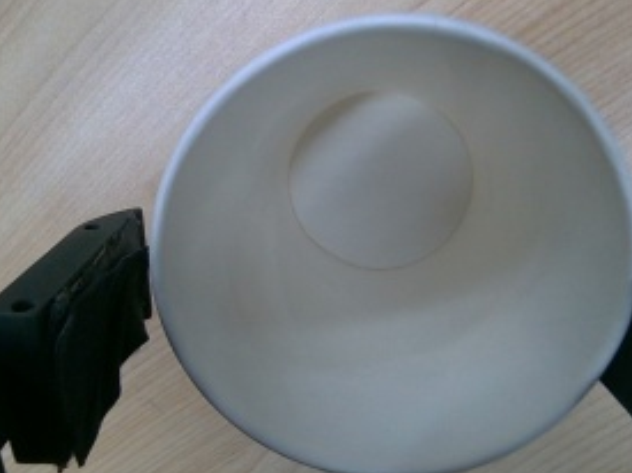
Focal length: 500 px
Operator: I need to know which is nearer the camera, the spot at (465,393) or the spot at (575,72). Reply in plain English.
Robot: In the comparison between the spot at (465,393) and the spot at (575,72), the closer to the camera is the spot at (465,393).
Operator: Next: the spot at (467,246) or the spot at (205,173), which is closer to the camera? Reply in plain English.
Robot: Depth-wise, of the spot at (467,246) and the spot at (205,173), the nearer is the spot at (205,173).
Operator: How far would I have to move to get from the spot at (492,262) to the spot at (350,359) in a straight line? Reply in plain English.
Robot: The distance separating the spot at (492,262) and the spot at (350,359) is roughly 3.8 centimeters.
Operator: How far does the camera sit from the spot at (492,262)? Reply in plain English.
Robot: Judging by eye, the spot at (492,262) is 11.2 centimeters from the camera.
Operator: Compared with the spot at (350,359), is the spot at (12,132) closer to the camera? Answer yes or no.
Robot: no
